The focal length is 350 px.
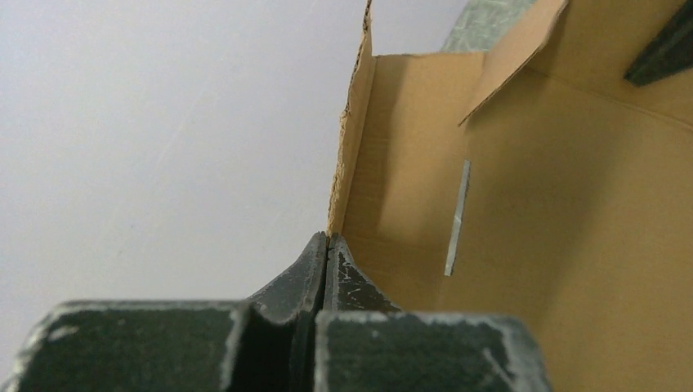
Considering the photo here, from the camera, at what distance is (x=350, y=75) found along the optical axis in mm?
549

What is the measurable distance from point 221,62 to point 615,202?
436 millimetres

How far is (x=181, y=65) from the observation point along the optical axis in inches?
16.69

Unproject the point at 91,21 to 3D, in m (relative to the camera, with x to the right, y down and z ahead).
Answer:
(-0.269, -0.187, 0.369)

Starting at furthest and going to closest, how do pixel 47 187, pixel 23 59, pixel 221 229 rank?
pixel 221 229, pixel 47 187, pixel 23 59

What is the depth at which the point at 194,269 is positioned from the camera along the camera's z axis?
50.9 cm

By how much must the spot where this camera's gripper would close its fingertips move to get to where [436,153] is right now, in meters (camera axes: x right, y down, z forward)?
(0.058, -0.043, 0.050)

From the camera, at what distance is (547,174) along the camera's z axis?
0.20 meters

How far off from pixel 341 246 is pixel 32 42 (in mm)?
424

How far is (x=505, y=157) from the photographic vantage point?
0.20m

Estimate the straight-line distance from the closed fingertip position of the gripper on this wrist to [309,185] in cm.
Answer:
42.7

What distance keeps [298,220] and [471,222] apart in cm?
40.9

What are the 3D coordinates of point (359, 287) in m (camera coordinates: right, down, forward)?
(0.003, 0.022, 0.088)

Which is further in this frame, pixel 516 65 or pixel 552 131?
pixel 552 131

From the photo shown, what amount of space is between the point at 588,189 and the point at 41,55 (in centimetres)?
49.6

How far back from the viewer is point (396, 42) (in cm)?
57.8

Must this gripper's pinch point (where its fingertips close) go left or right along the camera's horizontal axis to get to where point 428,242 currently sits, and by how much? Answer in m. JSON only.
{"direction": "right", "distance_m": 0.053}

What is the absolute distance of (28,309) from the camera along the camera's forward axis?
0.41 metres

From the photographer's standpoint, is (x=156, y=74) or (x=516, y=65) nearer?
(x=516, y=65)

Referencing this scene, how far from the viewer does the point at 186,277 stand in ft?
1.66

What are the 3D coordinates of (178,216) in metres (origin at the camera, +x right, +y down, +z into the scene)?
(-0.226, 0.025, 0.475)

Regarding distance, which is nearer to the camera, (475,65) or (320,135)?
(475,65)

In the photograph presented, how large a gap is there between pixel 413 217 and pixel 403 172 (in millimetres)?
26

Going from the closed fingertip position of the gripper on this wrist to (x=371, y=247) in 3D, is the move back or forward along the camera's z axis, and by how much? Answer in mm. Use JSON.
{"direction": "forward", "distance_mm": 50}

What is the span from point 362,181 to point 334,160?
1.263ft

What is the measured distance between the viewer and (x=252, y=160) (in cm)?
50.7

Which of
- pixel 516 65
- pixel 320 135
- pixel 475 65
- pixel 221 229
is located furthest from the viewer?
pixel 320 135
